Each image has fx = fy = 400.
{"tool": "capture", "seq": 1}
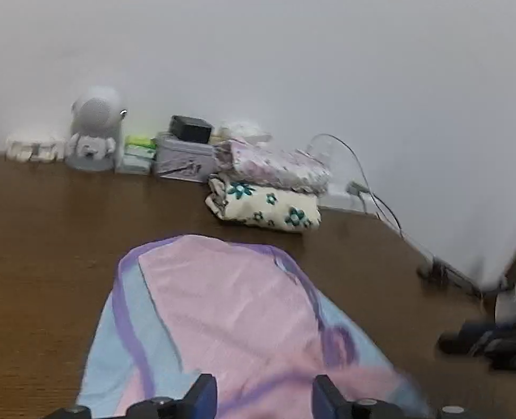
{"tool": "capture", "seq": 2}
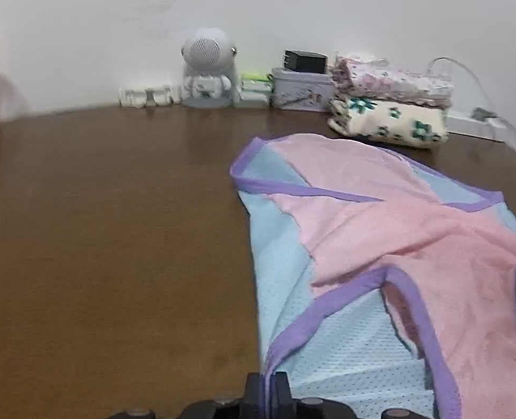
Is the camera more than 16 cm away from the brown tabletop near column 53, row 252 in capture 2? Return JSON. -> {"result": true}
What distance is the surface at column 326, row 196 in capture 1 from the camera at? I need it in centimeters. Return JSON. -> {"result_cm": 73.3}
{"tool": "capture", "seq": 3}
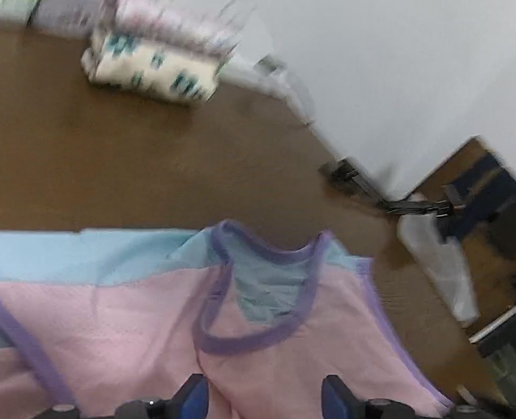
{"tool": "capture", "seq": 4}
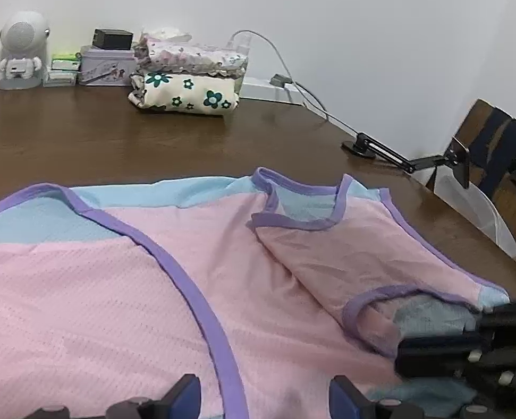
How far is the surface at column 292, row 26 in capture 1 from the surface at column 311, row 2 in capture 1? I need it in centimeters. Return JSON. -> {"result_cm": 6.1}
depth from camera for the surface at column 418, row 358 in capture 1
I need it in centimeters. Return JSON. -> {"result_cm": 36.5}
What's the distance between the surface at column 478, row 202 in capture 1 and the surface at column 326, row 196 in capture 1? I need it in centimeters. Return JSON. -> {"result_cm": 58.7}
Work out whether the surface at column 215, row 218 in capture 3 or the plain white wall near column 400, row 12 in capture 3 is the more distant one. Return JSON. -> {"result": "plain white wall near column 400, row 12 in capture 3"}
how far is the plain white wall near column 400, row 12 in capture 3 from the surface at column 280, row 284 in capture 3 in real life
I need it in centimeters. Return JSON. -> {"result_cm": 74.1}
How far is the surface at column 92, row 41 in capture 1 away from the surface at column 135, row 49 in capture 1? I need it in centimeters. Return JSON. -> {"result_cm": 7.3}
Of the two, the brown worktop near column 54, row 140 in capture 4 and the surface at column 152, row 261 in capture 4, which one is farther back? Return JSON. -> {"result": "brown worktop near column 54, row 140 in capture 4"}
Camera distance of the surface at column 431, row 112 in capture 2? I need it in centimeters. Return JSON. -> {"result_cm": 47.8}
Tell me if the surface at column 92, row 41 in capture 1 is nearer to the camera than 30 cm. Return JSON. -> {"result": false}
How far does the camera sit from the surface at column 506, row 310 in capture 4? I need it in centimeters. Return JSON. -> {"result_cm": 22.4}
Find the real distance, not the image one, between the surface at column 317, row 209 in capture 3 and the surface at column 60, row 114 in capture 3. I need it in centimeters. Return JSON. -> {"result_cm": 28.4}
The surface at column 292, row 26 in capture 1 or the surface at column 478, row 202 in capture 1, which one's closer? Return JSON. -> {"result": "surface at column 292, row 26 in capture 1"}
